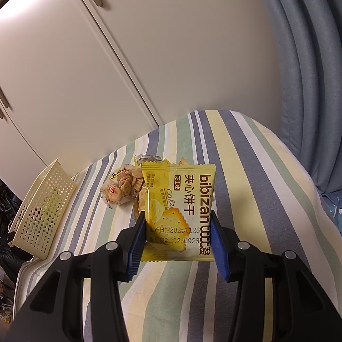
Input: Estimate how far from the lens the basket at 44,205 is. Report lengths in meters.
Output: approximately 0.31 meters
Input: depth from camera for the yellow sandwich-biscuit pack at 178,200
Report lengths in meters.
Output: approximately 0.11 meters
Input: distance camera pixel 83,57
Report lengths in meters.
Output: approximately 0.28 meters
Input: Looking at this photo, would you say pixel 115,141 is nearer to the camera than pixel 194,147?
Output: no
Input: Pixel 307,203 or pixel 261,75: which one is nearer the camera?
Output: pixel 307,203
Input: Looking at this photo, what's the depth of pixel 279,96 (meters)?
Output: approximately 0.35 meters
